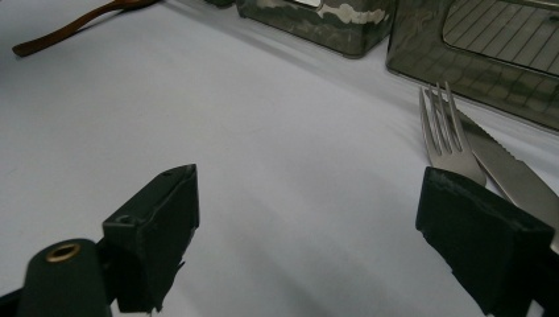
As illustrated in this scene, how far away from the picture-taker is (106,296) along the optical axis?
4.7 cm

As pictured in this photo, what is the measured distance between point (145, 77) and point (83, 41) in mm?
124

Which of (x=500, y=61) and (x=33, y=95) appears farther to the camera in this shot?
(x=33, y=95)

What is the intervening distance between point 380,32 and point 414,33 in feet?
0.167

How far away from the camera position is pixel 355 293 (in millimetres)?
120

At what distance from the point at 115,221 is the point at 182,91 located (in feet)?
0.599

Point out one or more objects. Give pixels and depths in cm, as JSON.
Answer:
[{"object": "fork", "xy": [446, 135], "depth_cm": 16.7}, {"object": "knife", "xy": [506, 169], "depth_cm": 14.5}]

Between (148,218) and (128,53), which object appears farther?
(128,53)

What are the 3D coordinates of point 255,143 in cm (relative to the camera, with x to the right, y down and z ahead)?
(-1.5, -1.0, 18.2)

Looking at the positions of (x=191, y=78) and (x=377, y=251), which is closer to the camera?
(x=377, y=251)

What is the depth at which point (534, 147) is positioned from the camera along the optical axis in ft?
0.511

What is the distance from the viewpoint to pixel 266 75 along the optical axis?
225 mm

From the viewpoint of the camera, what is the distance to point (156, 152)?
187 mm

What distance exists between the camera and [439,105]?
0.596 ft

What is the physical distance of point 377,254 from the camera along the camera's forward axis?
0.130 metres

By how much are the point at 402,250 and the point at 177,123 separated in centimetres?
16.2

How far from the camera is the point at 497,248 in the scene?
0.062 metres

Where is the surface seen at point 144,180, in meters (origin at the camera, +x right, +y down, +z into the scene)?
(-0.082, 0.013, 0.174)
